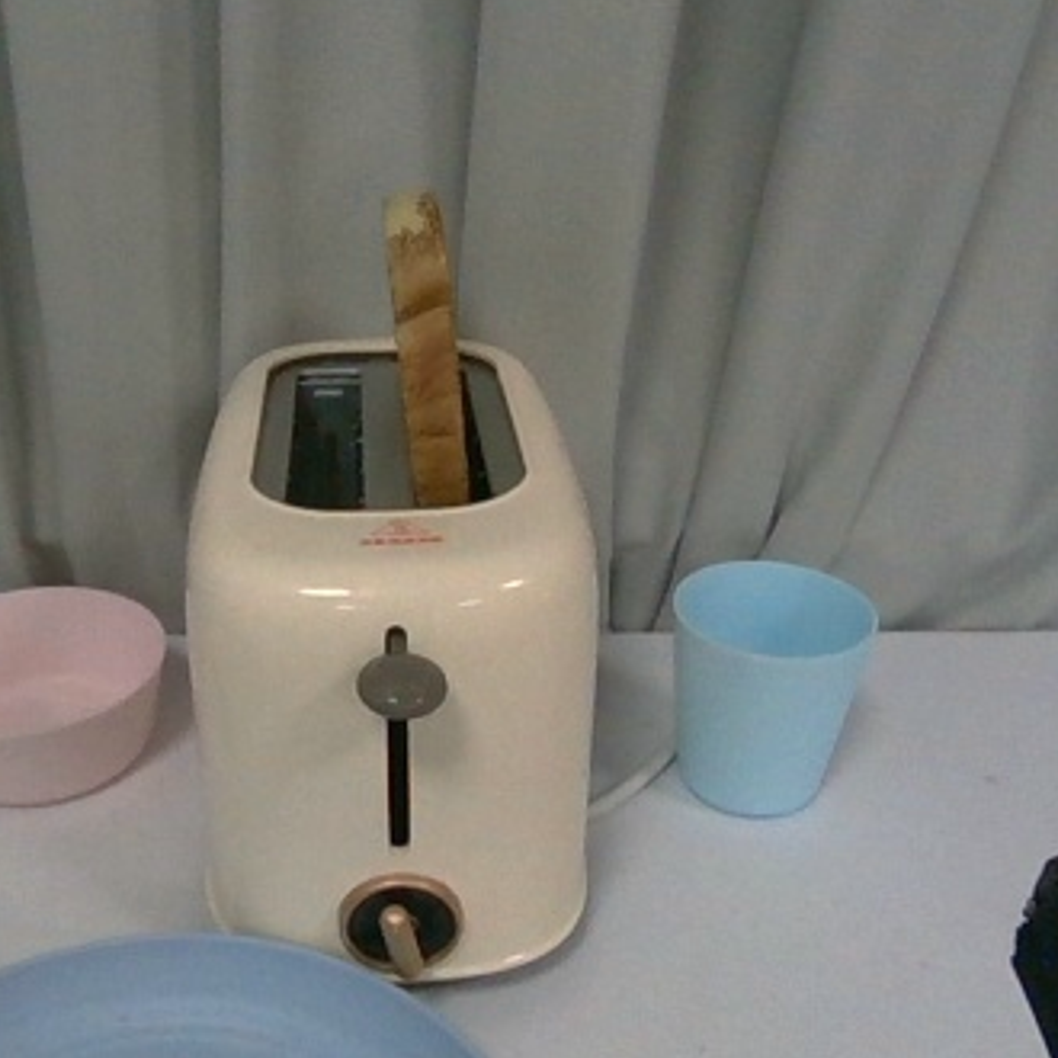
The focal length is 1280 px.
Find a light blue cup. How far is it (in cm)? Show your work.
Position in the image: (738, 700)
Edges: (775, 562), (775, 815)
Span in the image = 815 − 562 = 253 px
True span ≈ 10.2 cm
Distance from the camera = focal length × true span / span in the image = 1280 × 10.2 / 253 = 51.6 cm
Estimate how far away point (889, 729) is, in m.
0.56
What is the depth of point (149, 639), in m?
0.57
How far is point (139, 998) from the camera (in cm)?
41.7
